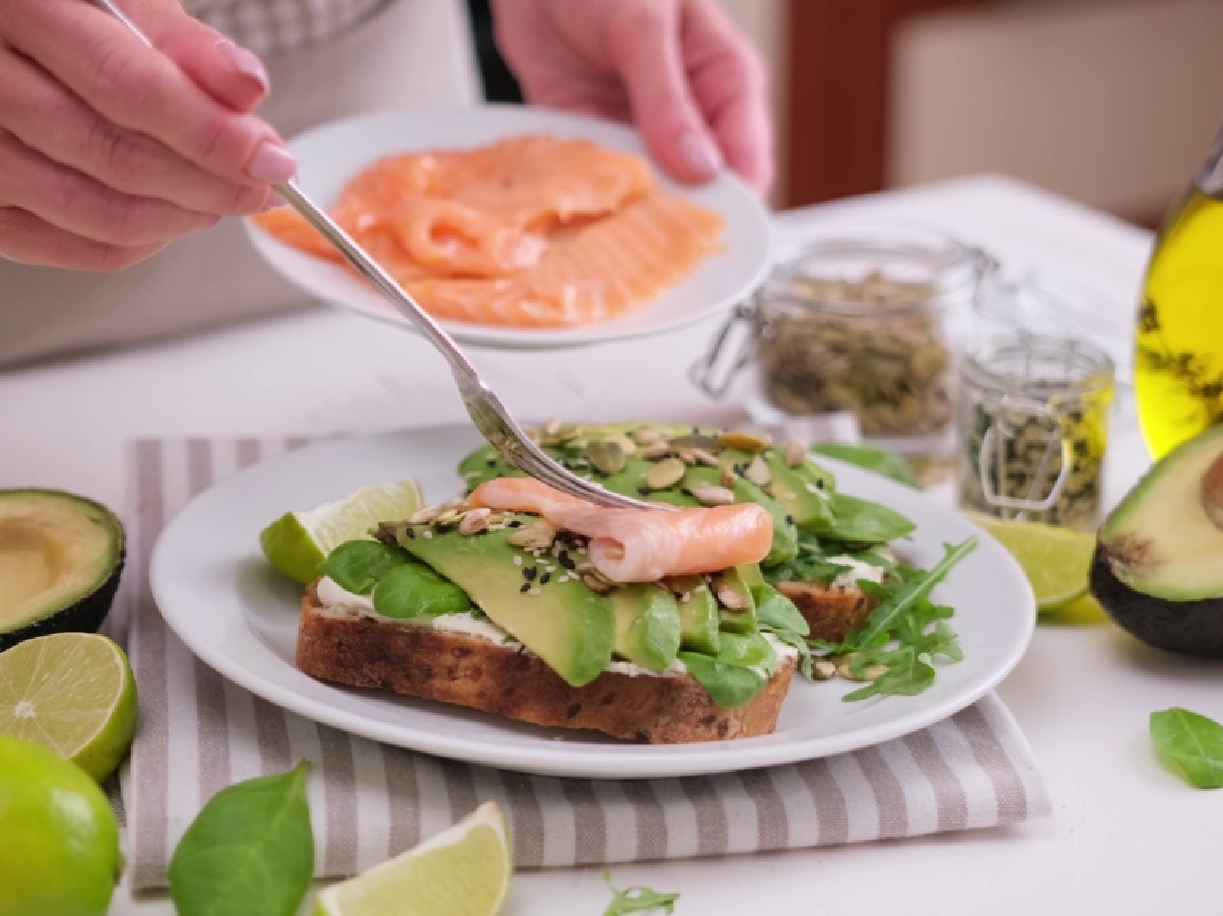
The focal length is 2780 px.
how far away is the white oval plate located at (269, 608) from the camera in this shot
836 millimetres.
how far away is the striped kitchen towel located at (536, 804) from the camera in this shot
765 millimetres.
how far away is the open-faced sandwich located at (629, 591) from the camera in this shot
776 millimetres.
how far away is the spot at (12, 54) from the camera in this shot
780 millimetres.
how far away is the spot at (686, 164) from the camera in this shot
1066 millimetres.
